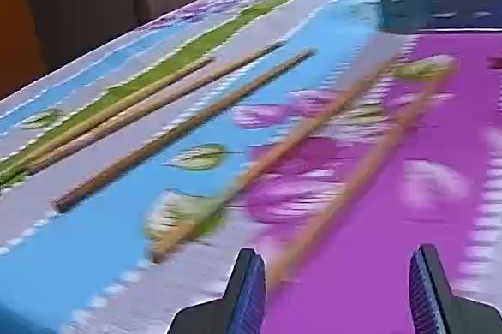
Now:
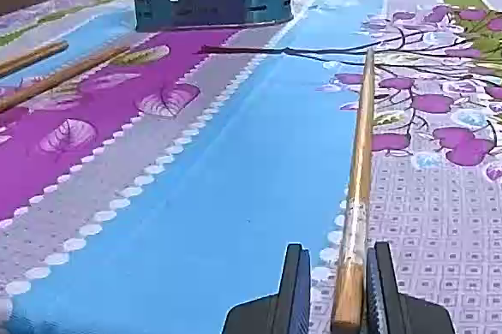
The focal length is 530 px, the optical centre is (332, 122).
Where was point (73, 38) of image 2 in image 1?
[305, 38]
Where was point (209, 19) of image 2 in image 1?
[470, 22]
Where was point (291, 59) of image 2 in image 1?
out of view
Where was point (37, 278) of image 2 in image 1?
out of view
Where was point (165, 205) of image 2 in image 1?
out of view
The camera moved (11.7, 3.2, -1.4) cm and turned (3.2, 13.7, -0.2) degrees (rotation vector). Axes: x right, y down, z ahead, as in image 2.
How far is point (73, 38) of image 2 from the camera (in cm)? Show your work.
In image 1: (305, 38)
Lens distortion: too large to triangulate
Depth ≈ 44.9 cm
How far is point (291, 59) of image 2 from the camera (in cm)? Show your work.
In image 1: out of view, so can't triangulate
Depth ≈ 33.6 cm
